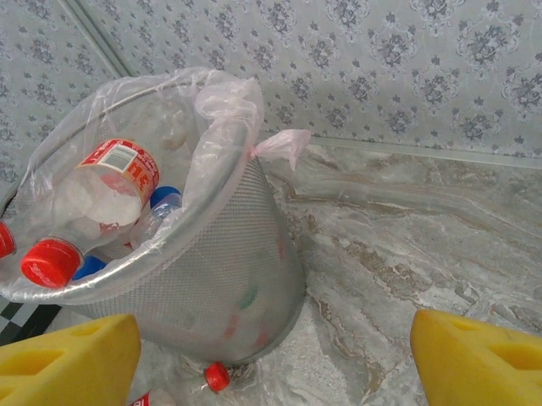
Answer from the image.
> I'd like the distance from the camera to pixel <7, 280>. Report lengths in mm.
About 244 mm.
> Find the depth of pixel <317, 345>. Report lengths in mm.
About 410 mm.
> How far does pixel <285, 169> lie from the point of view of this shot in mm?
About 635 mm.
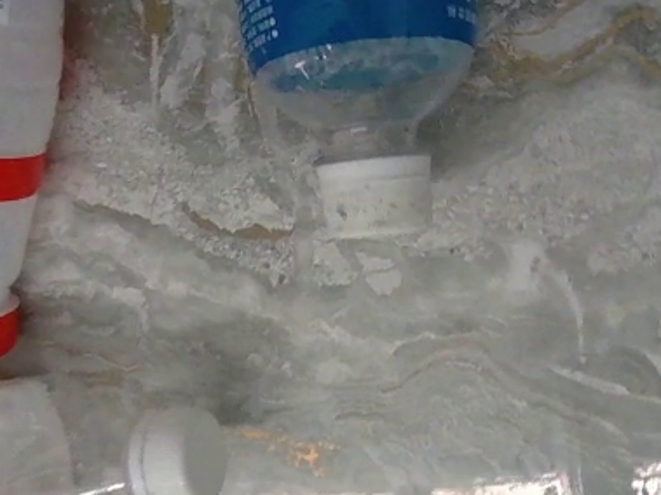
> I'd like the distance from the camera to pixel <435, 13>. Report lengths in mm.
About 162 mm.
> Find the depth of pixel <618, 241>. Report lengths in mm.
About 205 mm.
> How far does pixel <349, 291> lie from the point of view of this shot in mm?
About 228 mm.
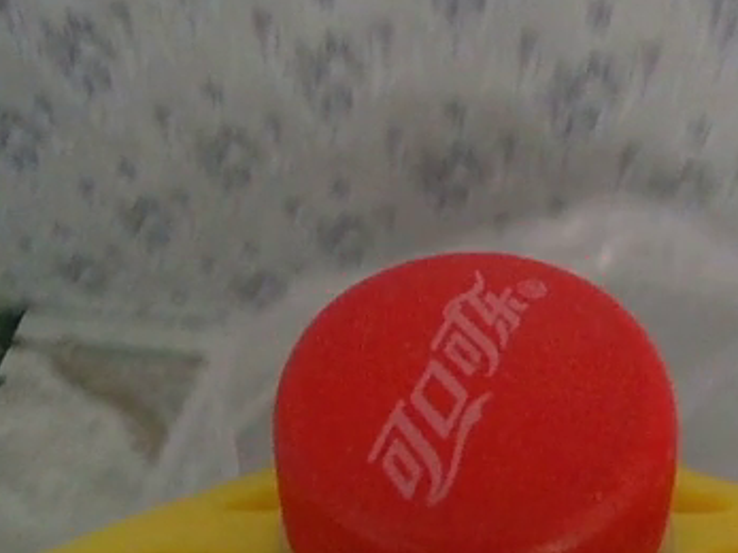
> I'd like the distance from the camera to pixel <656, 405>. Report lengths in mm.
About 61 mm.
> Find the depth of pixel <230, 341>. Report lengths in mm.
About 577 mm.
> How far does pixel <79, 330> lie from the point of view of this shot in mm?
About 588 mm.
